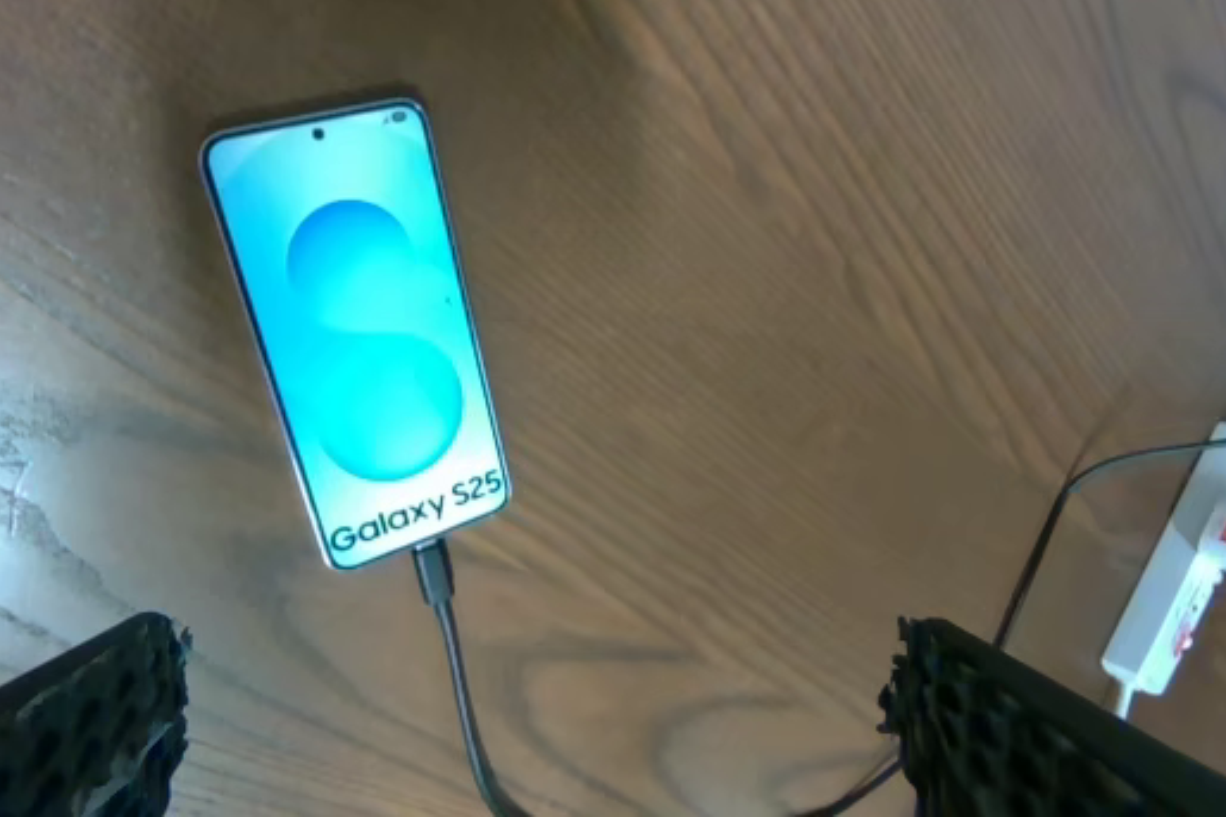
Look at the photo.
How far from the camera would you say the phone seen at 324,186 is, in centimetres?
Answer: Seen from the camera, the phone seen at 324,186 lies at a depth of 23.5 cm.
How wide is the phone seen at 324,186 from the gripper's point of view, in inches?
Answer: A gripper closing on the phone seen at 324,186 needs an opening of about 2.7 in.
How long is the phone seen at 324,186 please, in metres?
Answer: The actual length of the phone seen at 324,186 is close to 0.145 m.
